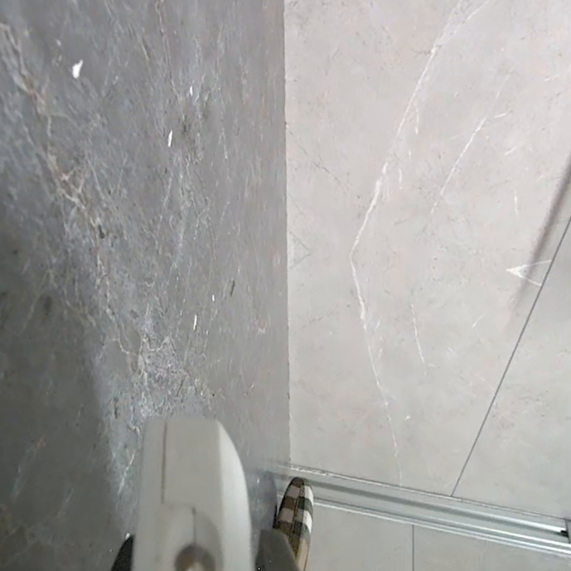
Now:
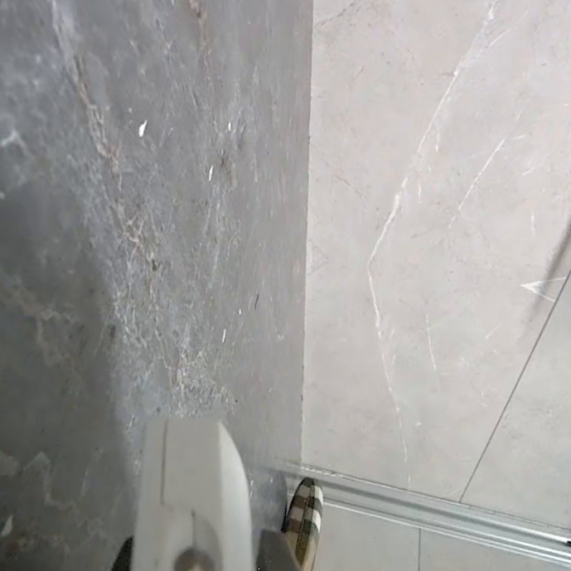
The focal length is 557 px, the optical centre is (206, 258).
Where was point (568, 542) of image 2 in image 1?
[562, 531]
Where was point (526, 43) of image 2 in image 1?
[504, 16]
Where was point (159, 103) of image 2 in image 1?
[98, 43]
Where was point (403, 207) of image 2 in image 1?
[384, 194]
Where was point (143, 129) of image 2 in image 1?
[79, 70]
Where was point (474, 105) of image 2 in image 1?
[453, 84]
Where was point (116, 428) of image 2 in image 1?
[60, 418]
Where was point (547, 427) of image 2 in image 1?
[537, 415]
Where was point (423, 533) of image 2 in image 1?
[417, 529]
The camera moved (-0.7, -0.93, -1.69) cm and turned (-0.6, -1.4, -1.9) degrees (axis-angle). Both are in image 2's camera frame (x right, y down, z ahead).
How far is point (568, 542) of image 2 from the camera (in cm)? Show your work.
Match in image 1: (562, 531)
Lens distortion: small, but non-square pixels can throw off triangulation
Estimated depth ≈ 76.5 cm
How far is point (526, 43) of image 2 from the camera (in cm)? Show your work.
Match in image 1: (504, 16)
Lens distortion: small, but non-square pixels can throw off triangulation
Estimated depth ≈ 36.6 cm
